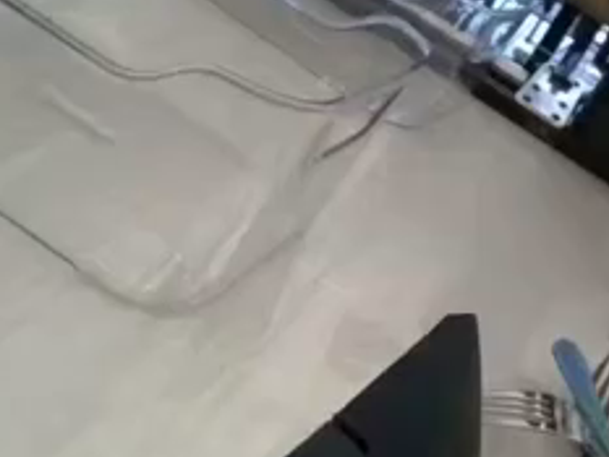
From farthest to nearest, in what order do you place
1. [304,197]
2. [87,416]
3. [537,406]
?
[304,197], [537,406], [87,416]

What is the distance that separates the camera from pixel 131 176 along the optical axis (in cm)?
42.5

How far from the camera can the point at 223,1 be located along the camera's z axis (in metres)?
0.672

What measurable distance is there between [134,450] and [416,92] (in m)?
0.476

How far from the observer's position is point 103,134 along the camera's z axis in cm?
44.5

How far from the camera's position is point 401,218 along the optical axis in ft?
1.673

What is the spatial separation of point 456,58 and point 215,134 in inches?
14.66

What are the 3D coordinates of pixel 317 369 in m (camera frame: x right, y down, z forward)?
(0.007, 0.060, 0.367)

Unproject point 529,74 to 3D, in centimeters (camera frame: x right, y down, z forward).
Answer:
(21.6, -14.9, 79.2)

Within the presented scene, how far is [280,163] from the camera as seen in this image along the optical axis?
50.1 centimetres

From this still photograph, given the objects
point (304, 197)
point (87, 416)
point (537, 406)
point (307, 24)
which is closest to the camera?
point (87, 416)

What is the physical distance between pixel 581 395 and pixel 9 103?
12.12 inches

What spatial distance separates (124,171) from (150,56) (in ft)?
0.448

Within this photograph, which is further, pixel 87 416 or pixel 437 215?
pixel 437 215

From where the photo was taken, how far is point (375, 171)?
0.551m

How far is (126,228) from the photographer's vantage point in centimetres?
39.2

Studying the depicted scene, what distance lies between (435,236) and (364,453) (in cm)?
44.8

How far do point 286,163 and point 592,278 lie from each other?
0.748 feet

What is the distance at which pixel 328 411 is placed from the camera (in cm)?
34.9

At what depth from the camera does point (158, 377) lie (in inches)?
13.02

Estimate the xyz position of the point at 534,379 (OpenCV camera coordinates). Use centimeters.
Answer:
(11.8, 7.9, 42.5)

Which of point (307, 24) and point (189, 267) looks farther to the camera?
point (307, 24)

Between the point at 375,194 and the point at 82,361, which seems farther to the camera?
the point at 375,194
